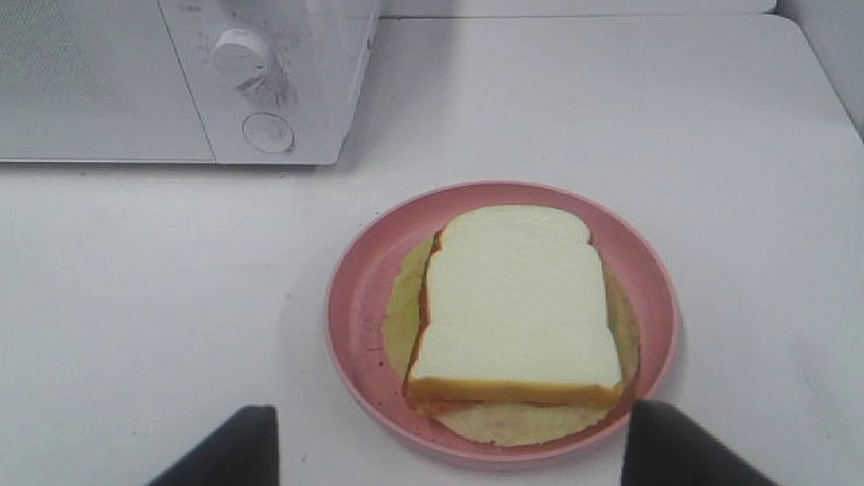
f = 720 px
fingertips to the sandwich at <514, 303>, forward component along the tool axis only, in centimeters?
Around 26 cm
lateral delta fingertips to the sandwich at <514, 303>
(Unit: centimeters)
Right by 4 cm
